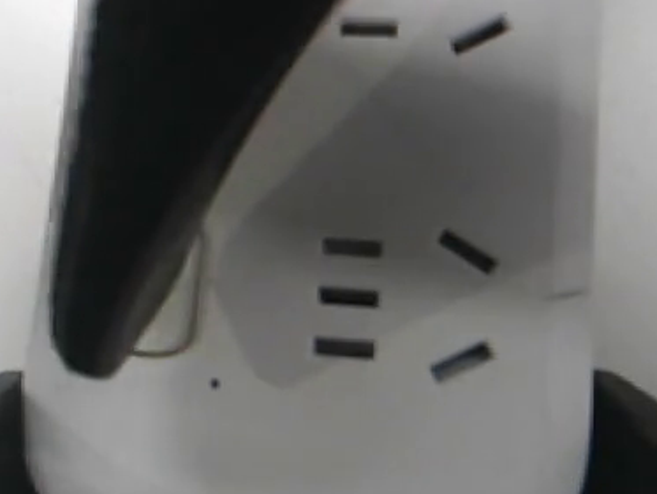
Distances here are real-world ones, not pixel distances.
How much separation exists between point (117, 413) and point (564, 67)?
71 millimetres

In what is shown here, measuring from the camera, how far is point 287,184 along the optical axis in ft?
0.361

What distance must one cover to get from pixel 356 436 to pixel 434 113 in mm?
41

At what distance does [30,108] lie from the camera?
0.484ft

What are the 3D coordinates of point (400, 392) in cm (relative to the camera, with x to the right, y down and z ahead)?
(0.9, 1.7, 10.3)

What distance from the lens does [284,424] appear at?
10.3 centimetres

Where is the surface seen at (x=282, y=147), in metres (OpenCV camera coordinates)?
(-0.006, -0.013, 0.111)

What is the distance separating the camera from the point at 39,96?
0.485 feet

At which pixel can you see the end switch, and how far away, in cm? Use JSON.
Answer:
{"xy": [177, 318], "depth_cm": 10.7}

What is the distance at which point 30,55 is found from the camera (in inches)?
5.88

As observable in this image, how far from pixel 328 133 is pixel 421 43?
0.67 inches

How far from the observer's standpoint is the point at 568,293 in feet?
0.345

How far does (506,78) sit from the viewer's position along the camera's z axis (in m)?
0.112

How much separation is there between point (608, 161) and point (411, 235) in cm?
4.8

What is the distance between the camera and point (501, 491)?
3.94 inches
